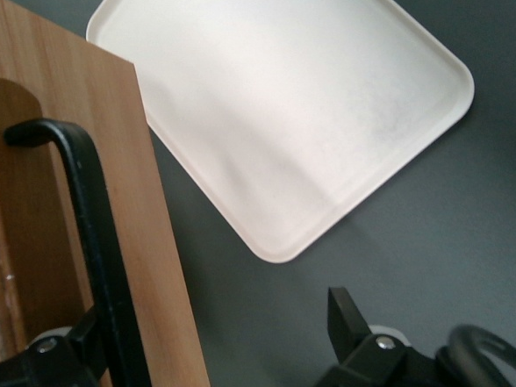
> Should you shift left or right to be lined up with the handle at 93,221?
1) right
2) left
2)
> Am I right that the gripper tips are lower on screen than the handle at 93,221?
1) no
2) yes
2)
